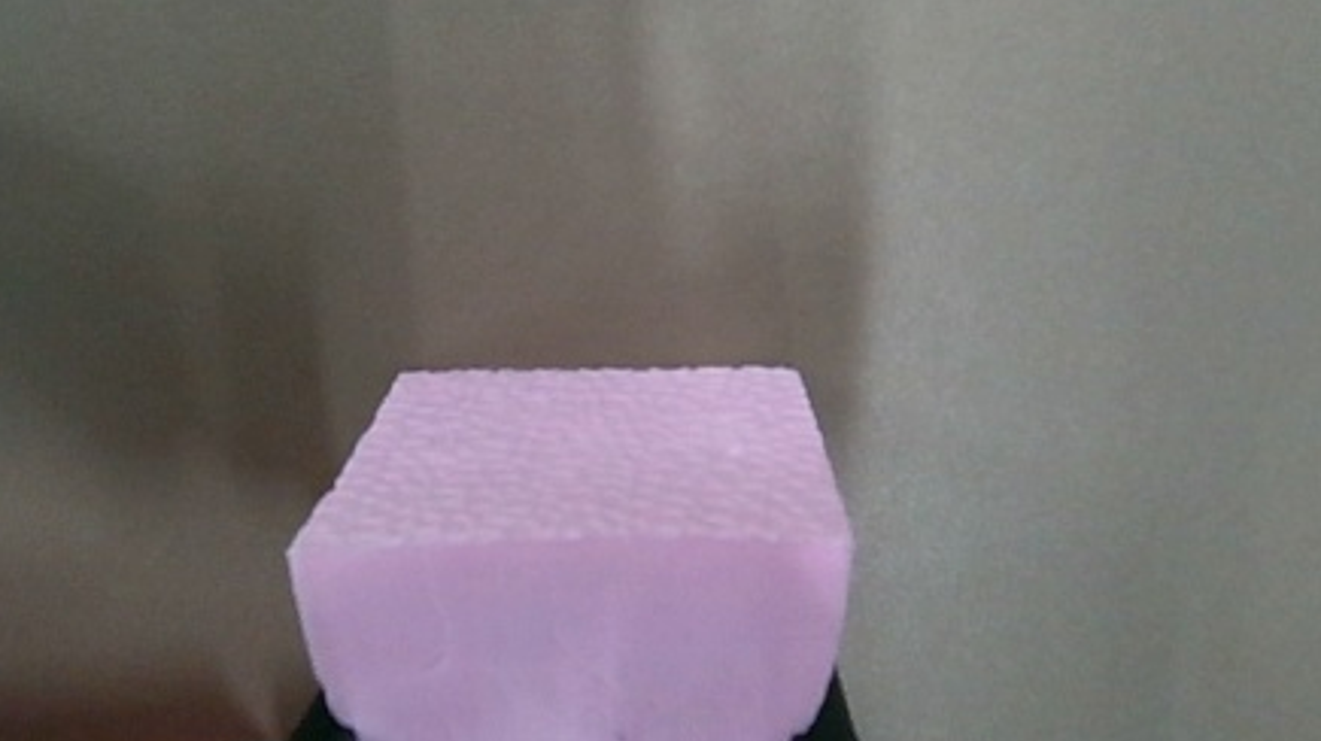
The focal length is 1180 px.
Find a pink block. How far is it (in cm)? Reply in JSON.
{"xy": [575, 575], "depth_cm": 12.0}
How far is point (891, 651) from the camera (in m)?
0.190
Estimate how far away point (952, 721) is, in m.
0.194
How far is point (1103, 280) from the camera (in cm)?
17.7
